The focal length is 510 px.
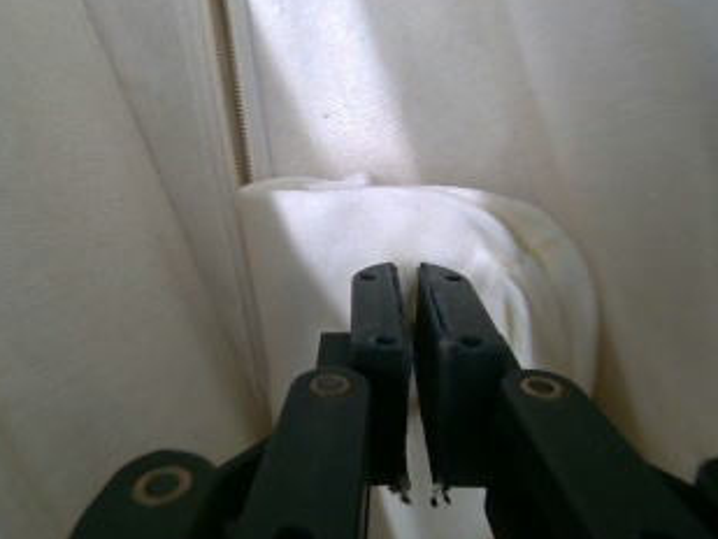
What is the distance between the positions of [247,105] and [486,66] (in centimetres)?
5.6

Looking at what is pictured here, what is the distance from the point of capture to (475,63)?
0.118 metres

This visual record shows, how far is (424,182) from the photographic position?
0.123 meters

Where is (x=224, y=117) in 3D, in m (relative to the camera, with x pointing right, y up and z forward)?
(-0.032, 0.036, 0.119)

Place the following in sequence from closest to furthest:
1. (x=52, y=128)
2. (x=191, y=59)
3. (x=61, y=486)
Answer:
(x=61, y=486)
(x=52, y=128)
(x=191, y=59)

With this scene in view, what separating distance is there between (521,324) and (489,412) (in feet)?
0.076

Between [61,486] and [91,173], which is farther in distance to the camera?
[91,173]

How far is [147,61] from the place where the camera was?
0.111 metres

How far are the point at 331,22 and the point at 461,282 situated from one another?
7.3 centimetres

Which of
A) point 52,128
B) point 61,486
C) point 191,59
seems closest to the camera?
point 61,486

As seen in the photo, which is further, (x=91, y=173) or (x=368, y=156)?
(x=368, y=156)

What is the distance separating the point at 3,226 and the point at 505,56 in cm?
9.8

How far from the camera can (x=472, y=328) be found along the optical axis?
8.7 cm

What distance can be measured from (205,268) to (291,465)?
2.98 inches

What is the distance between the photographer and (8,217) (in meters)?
0.062

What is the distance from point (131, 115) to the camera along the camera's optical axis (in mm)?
114

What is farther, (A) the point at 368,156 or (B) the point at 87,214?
(A) the point at 368,156

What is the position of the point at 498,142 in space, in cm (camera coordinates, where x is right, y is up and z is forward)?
(3.3, 3.0, 11.8)

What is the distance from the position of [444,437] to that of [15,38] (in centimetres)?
9.4

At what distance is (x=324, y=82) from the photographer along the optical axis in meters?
0.121

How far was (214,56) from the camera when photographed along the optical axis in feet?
0.378

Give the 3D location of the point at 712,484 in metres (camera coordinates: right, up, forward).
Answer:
(0.043, -0.026, 0.062)

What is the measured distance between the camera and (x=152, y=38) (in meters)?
0.110
